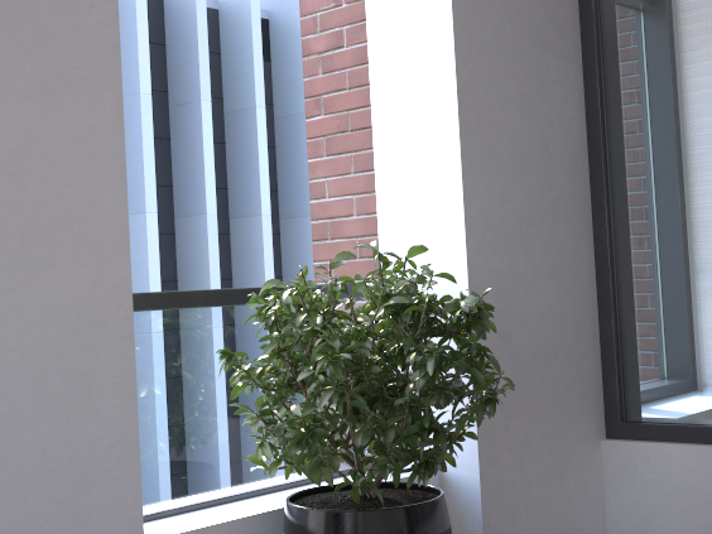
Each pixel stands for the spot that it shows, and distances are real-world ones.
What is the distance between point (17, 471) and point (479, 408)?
3.58 ft

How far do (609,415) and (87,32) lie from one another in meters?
2.44

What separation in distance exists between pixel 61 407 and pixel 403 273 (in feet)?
2.98

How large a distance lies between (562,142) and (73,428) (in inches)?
87.4

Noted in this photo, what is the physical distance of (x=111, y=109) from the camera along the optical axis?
2.50 metres

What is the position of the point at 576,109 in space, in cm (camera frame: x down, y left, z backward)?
(-57, -79, -405)

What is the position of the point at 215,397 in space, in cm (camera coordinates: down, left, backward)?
(37, 40, -314)

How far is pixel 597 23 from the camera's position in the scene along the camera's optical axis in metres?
4.09

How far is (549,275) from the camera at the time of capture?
3.85 m

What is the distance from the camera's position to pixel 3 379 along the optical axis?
2.25 meters

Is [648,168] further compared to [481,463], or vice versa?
[648,168]

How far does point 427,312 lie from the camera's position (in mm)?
2779

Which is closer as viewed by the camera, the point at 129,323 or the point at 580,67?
the point at 129,323

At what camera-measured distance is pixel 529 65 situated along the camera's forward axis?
383 centimetres

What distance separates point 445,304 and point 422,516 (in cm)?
52

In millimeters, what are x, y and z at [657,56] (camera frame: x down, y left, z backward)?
(-733, -1044, -3944)

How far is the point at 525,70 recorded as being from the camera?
381 cm

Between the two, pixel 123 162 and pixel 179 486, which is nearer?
pixel 123 162

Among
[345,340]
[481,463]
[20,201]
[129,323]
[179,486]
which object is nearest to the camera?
[20,201]

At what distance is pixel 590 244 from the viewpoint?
407 centimetres

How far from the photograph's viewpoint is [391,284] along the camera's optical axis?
2.89 m

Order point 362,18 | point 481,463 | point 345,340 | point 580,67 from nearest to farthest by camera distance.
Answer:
point 345,340 → point 481,463 → point 362,18 → point 580,67

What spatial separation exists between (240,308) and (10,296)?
103 centimetres
